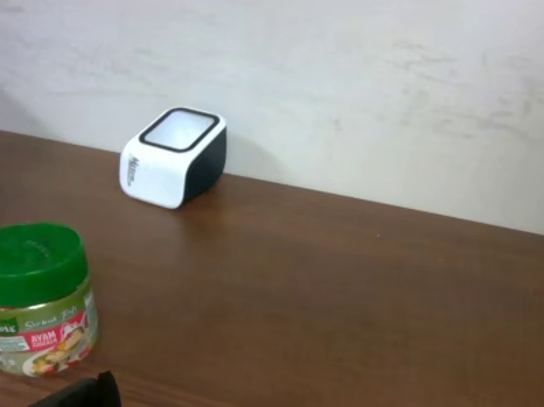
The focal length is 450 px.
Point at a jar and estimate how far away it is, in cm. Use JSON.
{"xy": [23, 260], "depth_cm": 26.7}
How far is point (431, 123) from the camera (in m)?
0.573
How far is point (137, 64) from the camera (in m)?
0.598
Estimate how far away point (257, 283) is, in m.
0.424
